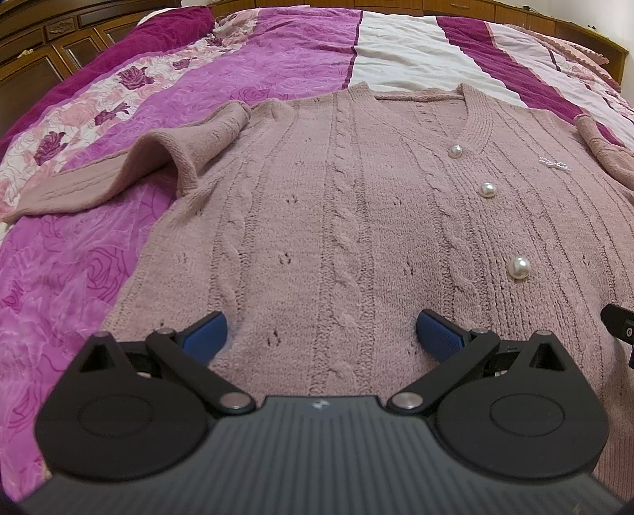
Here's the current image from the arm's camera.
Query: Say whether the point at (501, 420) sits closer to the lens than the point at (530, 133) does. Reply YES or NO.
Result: YES
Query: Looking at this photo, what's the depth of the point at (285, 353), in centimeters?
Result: 12.8 centimetres, roughly.
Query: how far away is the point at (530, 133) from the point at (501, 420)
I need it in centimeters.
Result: Approximately 34.5 centimetres.
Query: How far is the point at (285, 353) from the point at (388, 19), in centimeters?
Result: Just about 113.3 centimetres.
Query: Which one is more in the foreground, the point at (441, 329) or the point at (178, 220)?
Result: I'd say the point at (441, 329).
